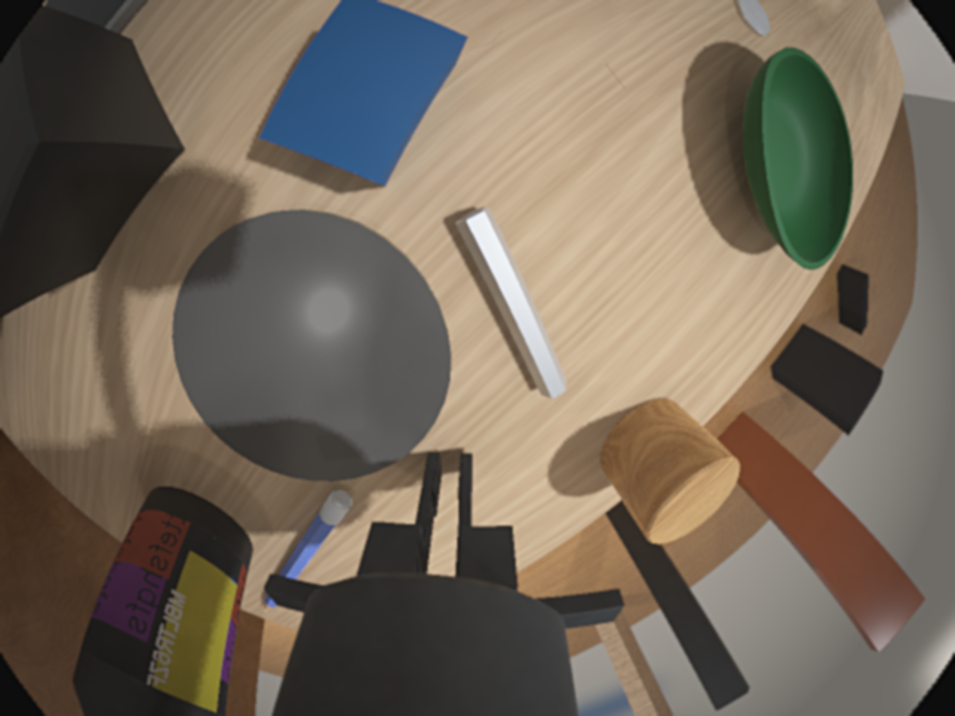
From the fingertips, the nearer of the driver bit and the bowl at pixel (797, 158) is the driver bit.
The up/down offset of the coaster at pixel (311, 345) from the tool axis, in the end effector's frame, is 50mm up.
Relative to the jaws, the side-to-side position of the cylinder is 73mm to the right.
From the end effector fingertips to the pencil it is 65mm.
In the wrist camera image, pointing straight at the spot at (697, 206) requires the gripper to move up.
